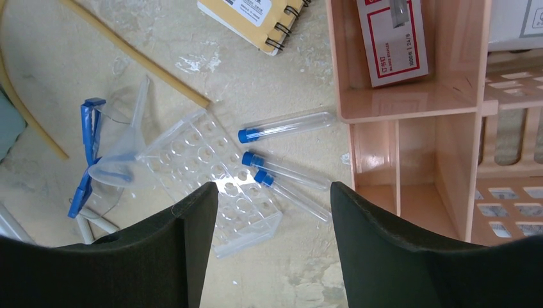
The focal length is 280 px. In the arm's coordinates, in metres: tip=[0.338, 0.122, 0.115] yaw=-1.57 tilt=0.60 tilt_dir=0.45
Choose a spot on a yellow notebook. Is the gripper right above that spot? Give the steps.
Yellow notebook: pixel (260, 19)
Going straight down, the gripper lands at: (309, 134)
Offset right in the picture: about -0.036 m
Offset up in the picture: about 0.091 m
Picture right, in the arm's axes = (cos(yaw), sin(yaw)) = (cos(-1.57), sin(-1.57)) = (0.001, -1.000)
Picture up, in the arm's axes = (-sin(yaw), cos(yaw)) = (1.000, 0.001)
Move = offset right * picture right + offset up * picture up = -0.036 * (0.001, -1.000) + 0.091 * (1.000, 0.001) = (0.091, 0.036) m
New position = tip + move = (0.338, 0.122) + (0.091, 0.036) = (0.429, 0.158) m
Distance to move = sqrt(0.091^2 + 0.036^2) = 0.098 m
Lined up (within 0.02 m)? 0.098 >= 0.02, so no
